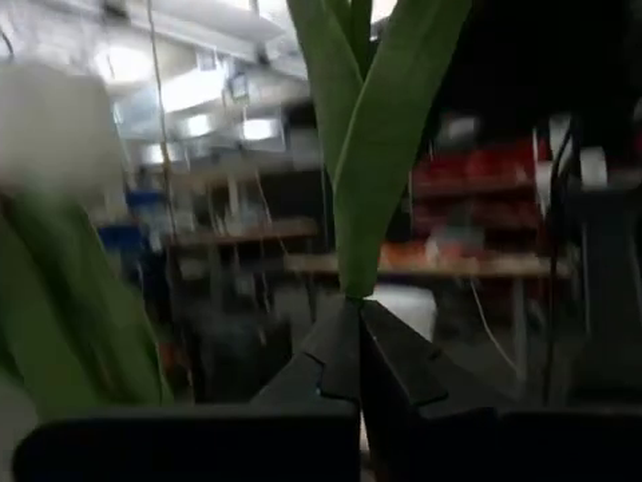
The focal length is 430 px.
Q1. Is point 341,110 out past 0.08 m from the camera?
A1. Yes

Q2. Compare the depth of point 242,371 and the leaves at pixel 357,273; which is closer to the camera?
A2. The leaves at pixel 357,273

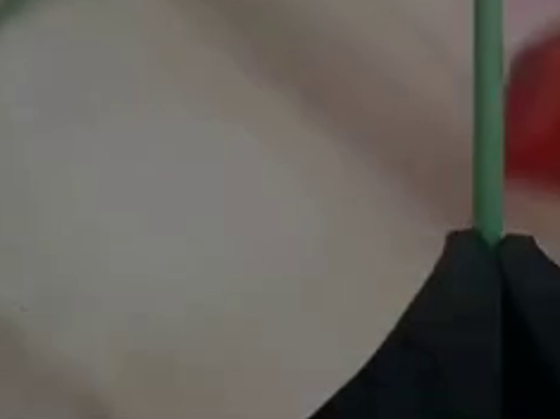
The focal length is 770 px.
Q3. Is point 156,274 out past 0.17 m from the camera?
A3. Yes

